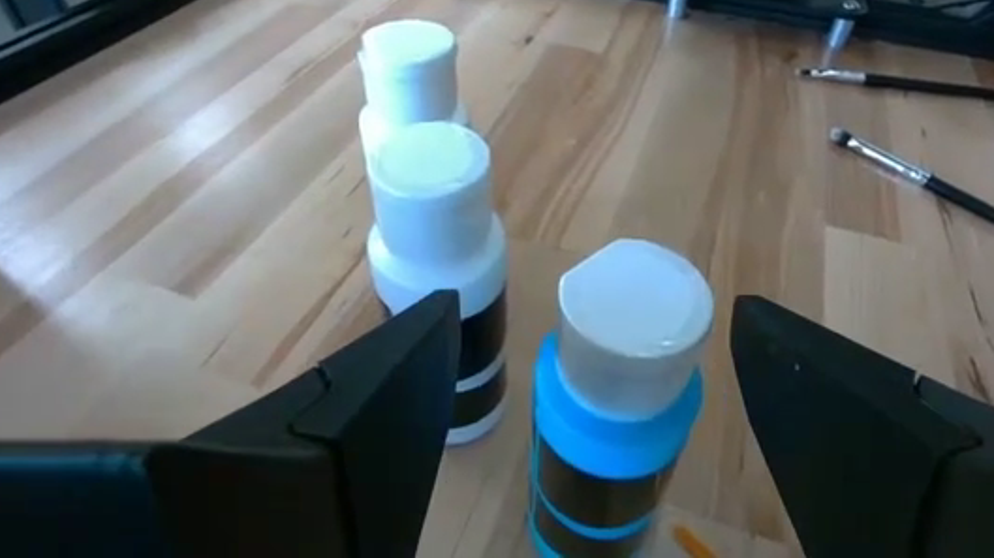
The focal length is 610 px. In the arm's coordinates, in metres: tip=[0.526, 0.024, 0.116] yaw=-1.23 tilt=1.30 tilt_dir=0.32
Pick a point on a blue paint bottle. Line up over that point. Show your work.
Blue paint bottle: at (624, 389)
Going straight down, the gripper lands at: (599, 330)
Gap right in the picture ≈ 0.004 m
Gap up in the picture ≈ -0.010 m
Picture right, in the arm's axes = (cos(yaw), sin(yaw)) = (cos(-1.23), sin(-1.23)) = (0.334, -0.942)
Picture up, in the arm's axes = (-sin(yaw), cos(yaw)) = (0.942, 0.334)
Move = gap right × picture right + gap up × picture up = 0.004 × (0.334, -0.942) + (-0.010) × (0.942, 0.334) = (-0.008, -0.007) m
Target = tip + move = (0.526, 0.024) + (-0.008, -0.007) = (0.518, 0.017) m
Length of the move = √((-0.008)² + (-0.007)²) = 0.011 m
Lined up already (within 0.02 m)? 0.011 < 0.02, so yes
